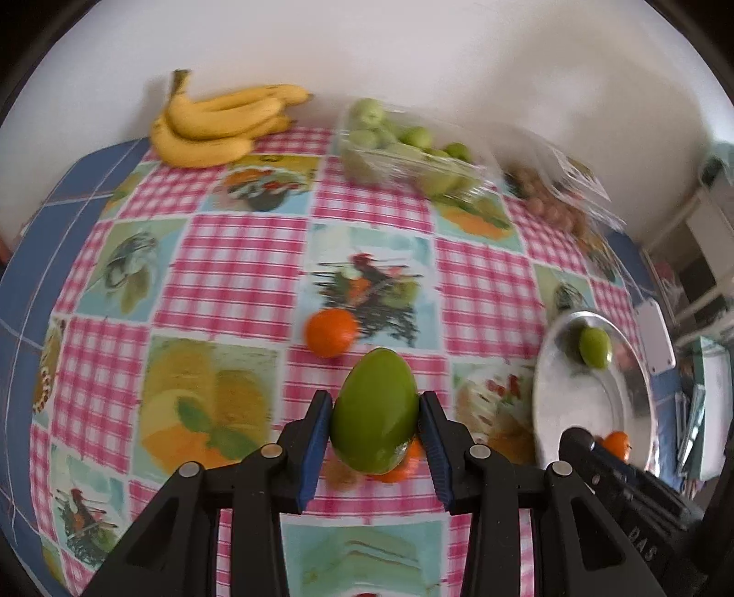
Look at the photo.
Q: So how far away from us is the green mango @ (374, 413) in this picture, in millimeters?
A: approx. 102 mm
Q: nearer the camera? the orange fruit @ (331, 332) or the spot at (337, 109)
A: the orange fruit @ (331, 332)
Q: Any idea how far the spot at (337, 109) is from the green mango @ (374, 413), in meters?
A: approx. 0.399 m
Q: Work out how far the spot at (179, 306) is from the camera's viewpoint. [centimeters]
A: approx. 19.4 cm
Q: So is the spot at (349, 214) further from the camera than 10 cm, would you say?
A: yes
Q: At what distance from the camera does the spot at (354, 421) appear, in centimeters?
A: approx. 10.1 cm
